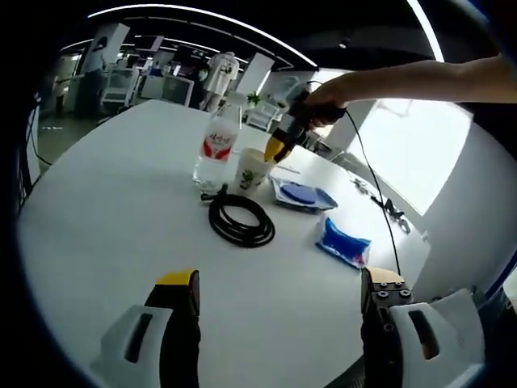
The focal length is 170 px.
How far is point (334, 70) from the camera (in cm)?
312.3
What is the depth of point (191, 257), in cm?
17.6
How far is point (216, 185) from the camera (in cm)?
31.1
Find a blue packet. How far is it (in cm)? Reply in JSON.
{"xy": [352, 250], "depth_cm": 33.5}
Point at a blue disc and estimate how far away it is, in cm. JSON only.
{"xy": [304, 194], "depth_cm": 45.7}
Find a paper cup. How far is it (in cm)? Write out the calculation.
Pixel: (254, 170)
Opposite edges: (238, 165), (262, 181)
Apparent size = sqrt((262 - 238)^2 + (181 - 165)^2) = 29 px
Real size: about 5.4 cm
Depth = focal length * real size / apparent size = 170 * 5.4 / 29 = 31.7 cm
